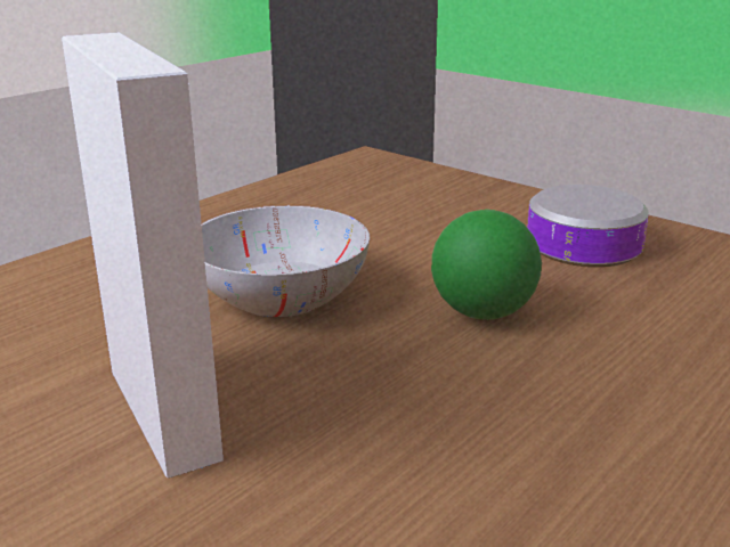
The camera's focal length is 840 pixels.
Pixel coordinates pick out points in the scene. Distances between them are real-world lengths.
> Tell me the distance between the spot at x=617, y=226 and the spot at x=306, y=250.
roughly 8.4 in
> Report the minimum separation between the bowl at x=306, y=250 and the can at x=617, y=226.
roughly 5.2 in
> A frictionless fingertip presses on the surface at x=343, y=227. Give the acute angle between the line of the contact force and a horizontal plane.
roughly 12°
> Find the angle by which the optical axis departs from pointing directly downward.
roughly 65°
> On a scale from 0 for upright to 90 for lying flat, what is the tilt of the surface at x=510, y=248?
roughly 39°
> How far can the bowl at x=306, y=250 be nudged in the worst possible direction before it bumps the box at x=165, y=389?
roughly 1.8 in
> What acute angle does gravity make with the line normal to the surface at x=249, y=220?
roughly 79°
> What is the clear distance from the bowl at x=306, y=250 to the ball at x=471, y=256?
roughly 1.6 in
